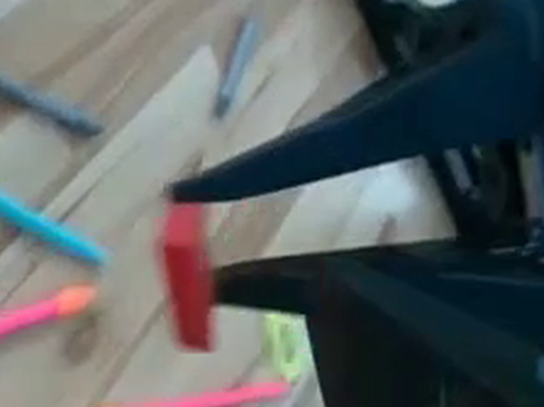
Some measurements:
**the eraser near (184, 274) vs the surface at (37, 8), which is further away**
the surface at (37, 8)

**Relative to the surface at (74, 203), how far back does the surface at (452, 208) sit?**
~383 mm

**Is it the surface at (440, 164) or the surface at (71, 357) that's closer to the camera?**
the surface at (71, 357)

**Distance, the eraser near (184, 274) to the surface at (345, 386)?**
~69 mm

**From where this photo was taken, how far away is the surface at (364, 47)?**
~683 mm

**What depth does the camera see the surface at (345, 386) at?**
~102 mm

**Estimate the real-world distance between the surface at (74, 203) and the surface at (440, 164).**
~440 mm

